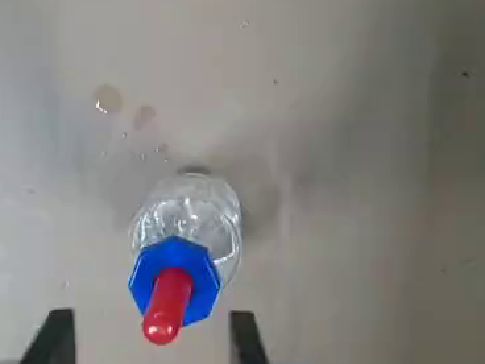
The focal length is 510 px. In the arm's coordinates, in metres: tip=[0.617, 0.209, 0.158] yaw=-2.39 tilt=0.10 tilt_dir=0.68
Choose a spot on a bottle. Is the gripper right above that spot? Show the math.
Bottle: at (187, 223)
Spot straight below the gripper: (168, 293)
Gap right in the picture ≈ 0.002 m
Gap up in the picture ≈ 0.014 m
Picture right, in the arm's axes = (cos(yaw), sin(yaw)) = (cos(-2.39), sin(-2.39)) = (-0.731, -0.683)
Picture up, in the arm's axes = (-sin(yaw), cos(yaw)) = (0.683, -0.731)
Move = gap right × picture right + gap up × picture up = 0.002 × (-0.731, -0.683) + 0.014 × (0.683, -0.731) = (0.008, -0.012) m
New position = tip + move = (0.617, 0.209) + (0.008, -0.012) = (0.625, 0.197) m
Distance to move = √(0.008² + (-0.012)²) = 0.014 m
Lined up (within 0.02 m)? 0.014 < 0.02, so yes
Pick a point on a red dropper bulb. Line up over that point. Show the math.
Red dropper bulb: at (173, 284)
Spot straight below the gripper: (168, 293)
Gap right in the picture ≈ 0.001 m
Gap up in the picture ≈ 0.001 m
Picture right, in the arm's axes = (cos(yaw), sin(yaw)) = (cos(-2.39), sin(-2.39)) = (-0.731, -0.683)
Picture up, in the arm's axes = (-sin(yaw), cos(yaw)) = (0.683, -0.731)
Move = gap right × picture right + gap up × picture up = 0.001 × (-0.731, -0.683) + 0.001 × (0.683, -0.731) = (0.000, -0.001) m
New position = tip + move = (0.617, 0.209) + (0.000, -0.001) = (0.617, 0.208) m
Distance to move = √(0.000² + (-0.001)²) = 0.001 m
Lined up before moving (within 0.02 m)? 0.001 < 0.02, so yes
